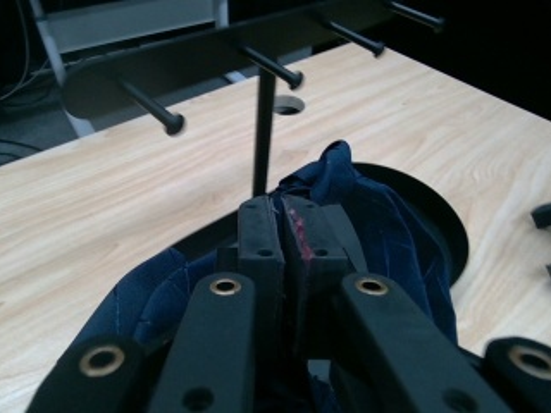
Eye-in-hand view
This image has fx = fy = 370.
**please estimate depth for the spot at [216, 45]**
6.9 in

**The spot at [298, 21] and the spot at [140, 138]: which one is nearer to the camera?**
The spot at [298, 21]

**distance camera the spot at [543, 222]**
14.5 in

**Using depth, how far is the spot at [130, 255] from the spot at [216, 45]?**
8.2 in

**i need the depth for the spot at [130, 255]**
12.4 in

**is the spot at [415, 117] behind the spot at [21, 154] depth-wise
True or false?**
False

